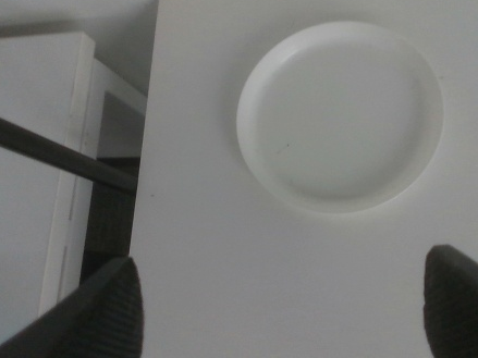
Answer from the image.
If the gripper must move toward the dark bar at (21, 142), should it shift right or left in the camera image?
left
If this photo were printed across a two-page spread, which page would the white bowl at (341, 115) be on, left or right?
right
